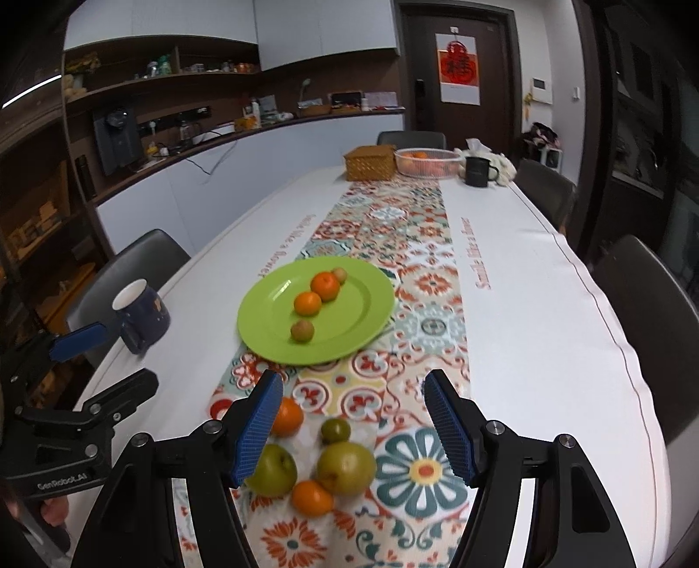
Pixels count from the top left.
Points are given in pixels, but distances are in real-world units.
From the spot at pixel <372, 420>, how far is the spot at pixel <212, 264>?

approx. 47.3 cm

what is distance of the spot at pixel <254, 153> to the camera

approx. 141.0 cm

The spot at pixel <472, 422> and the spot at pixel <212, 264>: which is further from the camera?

the spot at pixel <212, 264>

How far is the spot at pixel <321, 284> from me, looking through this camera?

approx. 36.1 cm

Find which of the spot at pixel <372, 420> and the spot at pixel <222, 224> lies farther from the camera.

the spot at pixel <222, 224>

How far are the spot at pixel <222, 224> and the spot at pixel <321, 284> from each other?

approx. 117.8 cm

